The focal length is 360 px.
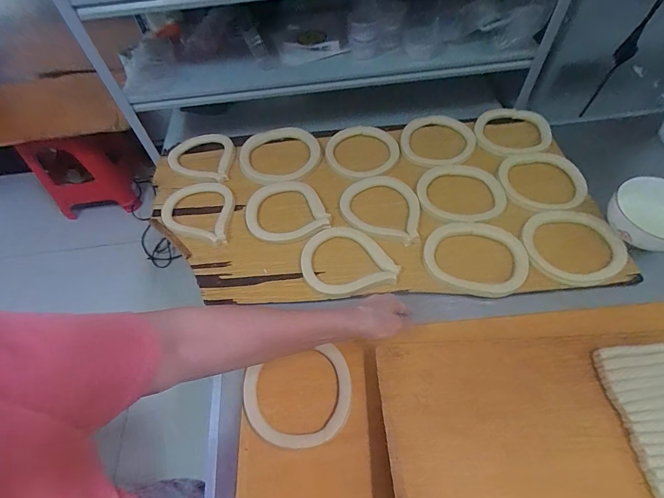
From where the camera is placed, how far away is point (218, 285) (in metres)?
0.653

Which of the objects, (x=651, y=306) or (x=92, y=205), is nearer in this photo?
(x=651, y=306)

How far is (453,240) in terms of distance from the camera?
67.1 centimetres

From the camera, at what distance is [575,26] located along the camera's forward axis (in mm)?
1374

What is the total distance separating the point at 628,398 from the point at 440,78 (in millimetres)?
1339

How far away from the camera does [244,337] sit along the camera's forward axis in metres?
0.390

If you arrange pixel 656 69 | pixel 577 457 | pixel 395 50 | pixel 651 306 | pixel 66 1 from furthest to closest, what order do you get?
pixel 395 50 > pixel 66 1 > pixel 656 69 > pixel 651 306 > pixel 577 457

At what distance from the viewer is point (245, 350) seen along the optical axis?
1.286ft

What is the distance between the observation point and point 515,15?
1.328 m

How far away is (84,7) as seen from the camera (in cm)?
124.0

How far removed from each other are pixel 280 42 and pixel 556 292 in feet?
4.715

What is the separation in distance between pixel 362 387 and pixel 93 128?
1.838 metres

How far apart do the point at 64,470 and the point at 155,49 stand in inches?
65.76

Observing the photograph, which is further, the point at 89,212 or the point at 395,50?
the point at 89,212

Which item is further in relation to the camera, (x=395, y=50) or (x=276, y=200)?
(x=395, y=50)

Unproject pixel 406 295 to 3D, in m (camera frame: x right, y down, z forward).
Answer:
(0.130, 0.081, 0.624)

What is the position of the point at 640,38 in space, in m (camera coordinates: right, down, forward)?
(0.784, -0.536, 0.911)

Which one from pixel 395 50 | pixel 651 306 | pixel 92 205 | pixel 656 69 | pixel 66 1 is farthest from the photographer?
pixel 92 205

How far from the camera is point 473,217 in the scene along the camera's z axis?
0.689 metres

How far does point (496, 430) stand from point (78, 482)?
1.486ft

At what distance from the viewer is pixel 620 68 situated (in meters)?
0.971

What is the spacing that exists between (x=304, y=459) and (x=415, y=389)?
177 mm

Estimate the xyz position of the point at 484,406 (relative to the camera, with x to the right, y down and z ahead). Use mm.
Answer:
(206, 213, 483)
